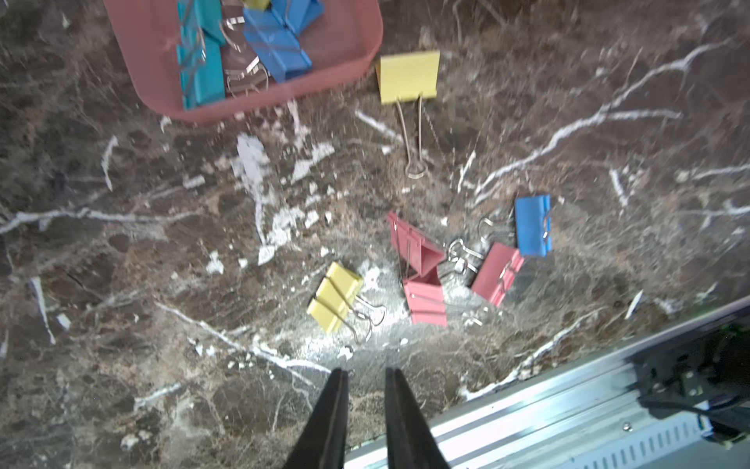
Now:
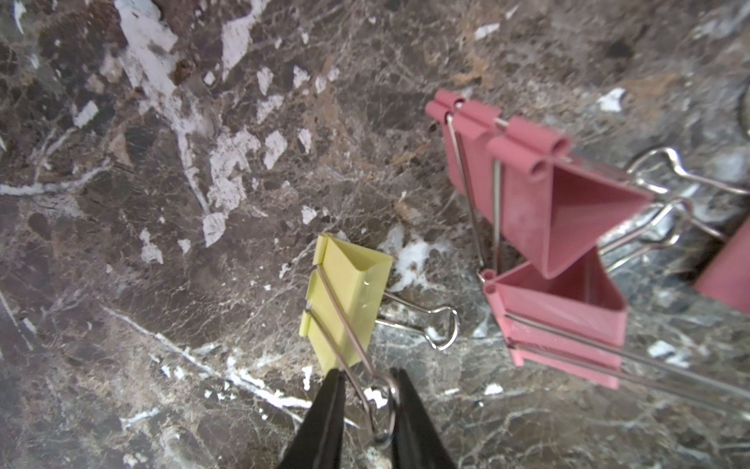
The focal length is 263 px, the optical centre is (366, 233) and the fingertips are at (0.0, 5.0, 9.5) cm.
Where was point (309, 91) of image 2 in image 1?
[334, 197]
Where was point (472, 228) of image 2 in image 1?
[398, 263]
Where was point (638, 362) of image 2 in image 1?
[457, 323]
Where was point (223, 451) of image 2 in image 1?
[231, 411]
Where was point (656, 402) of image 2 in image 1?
[464, 340]
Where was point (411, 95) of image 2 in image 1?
[377, 207]
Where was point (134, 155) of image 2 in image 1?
[222, 209]
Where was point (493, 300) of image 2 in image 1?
[405, 289]
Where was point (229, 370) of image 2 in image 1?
[253, 344]
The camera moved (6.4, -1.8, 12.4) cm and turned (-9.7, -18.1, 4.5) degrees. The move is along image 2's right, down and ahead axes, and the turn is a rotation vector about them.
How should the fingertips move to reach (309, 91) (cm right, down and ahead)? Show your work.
Same point in image 1: (334, 197)
Lens distortion: small
Corrected for the turn = (334, 197) rotated by (9.7, 18.1, -4.5) degrees = (414, 149)
Parallax in x = 414 − 309 = 105 px
Pixels from centre = 414 − 366 = 48 px
Depth = (focal length × move right − pixels from centre × move ahead) ÷ parallax = (263 × 6.4 − 48 × 12.4) ÷ 105 = (1683.2 − 595.2) ÷ 105 = 1088 ÷ 105 = 10.4 cm
Right of the camera ≈ -2.2 cm
Down from the camera ≈ -5.3 cm
Offset = (right, down, depth) − fingertips = (-2.2, -5.3, 10.4) − (0.0, 5.0, 9.5) = (-2.2, -10.3, 0.9) cm
Between the fingers? no
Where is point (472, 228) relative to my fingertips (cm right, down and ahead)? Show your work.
Same point in image 1: (398, 263)
Lens distortion: small, but non-square pixels can throw off triangulation
Estimated depth ≈ 10.6 cm
Right of the camera = (x − centre x) × depth ÷ focal length = (472 − 366) × 10.6 ÷ 263 = 4.3 cm
Down from the camera = (y − centre y) × depth ÷ focal length = (228 − 233) × 10.6 ÷ 263 = -0.2 cm
Offset = (right, down, depth) − fingertips = (4.3, -0.2, 10.6) − (0.0, 5.0, 9.5) = (4.3, -5.2, 1.1) cm
Between the fingers? no
